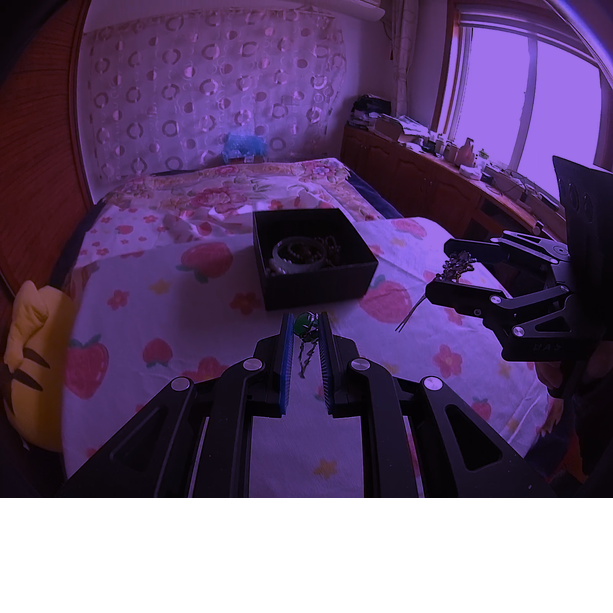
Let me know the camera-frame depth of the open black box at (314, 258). 12.7 in
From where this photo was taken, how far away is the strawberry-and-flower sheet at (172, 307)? 9.5 in
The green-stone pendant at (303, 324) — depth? 5.0 in
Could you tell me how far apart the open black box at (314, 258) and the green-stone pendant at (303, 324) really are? 7.9 in
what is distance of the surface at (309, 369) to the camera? 8.2 in
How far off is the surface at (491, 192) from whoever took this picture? 39.5 in
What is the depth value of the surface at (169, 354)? 7.7 in
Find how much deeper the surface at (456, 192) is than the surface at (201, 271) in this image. 34.9 in
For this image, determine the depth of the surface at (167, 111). 53.1 in
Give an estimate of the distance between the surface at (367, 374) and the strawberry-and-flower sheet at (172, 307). 9.6 in
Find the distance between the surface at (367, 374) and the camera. 2.8 in
